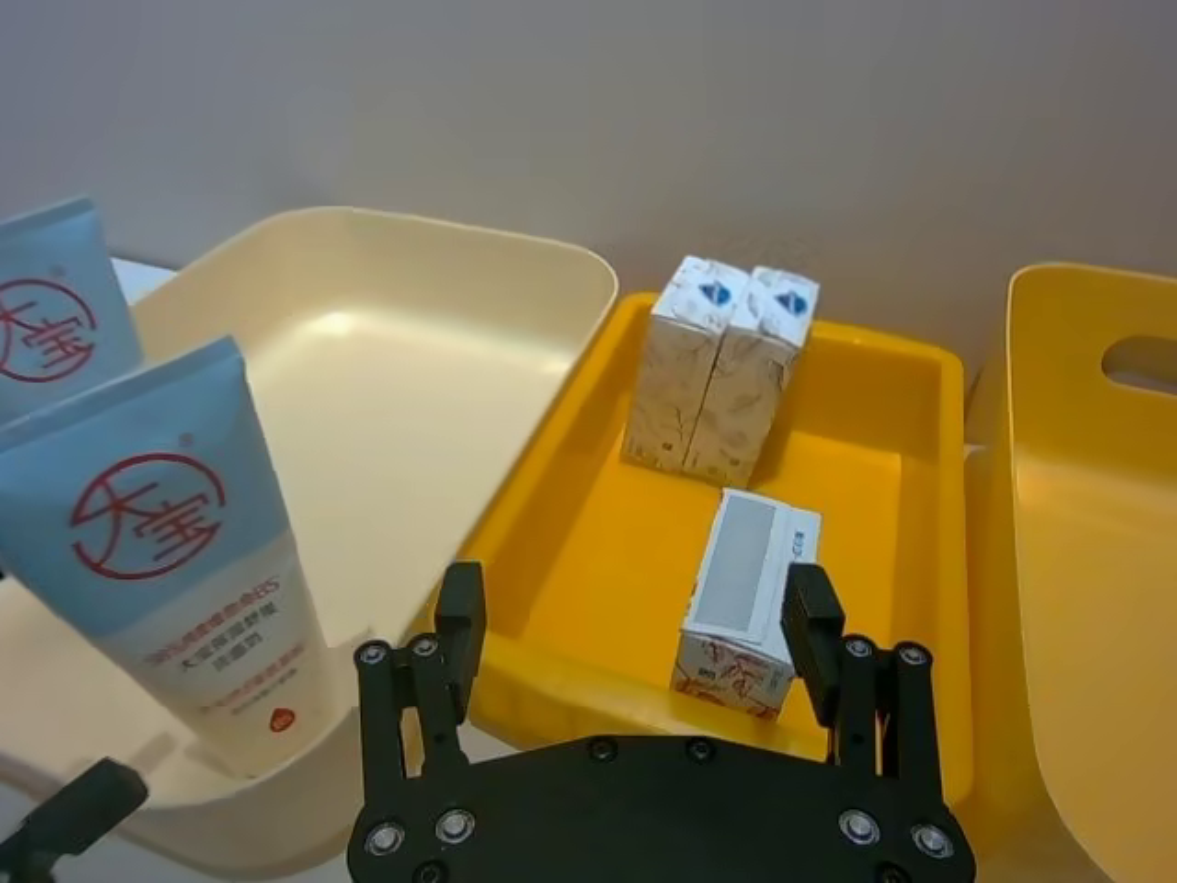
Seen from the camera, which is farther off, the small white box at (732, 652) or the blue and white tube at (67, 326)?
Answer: blue and white tube
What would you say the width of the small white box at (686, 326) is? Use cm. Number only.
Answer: 3.3
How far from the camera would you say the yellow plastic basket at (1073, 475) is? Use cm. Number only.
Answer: 39.0
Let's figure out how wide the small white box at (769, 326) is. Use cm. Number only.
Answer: 3.4
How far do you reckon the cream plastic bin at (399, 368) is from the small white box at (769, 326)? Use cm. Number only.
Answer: 25.2
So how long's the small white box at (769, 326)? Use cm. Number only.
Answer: 11.2
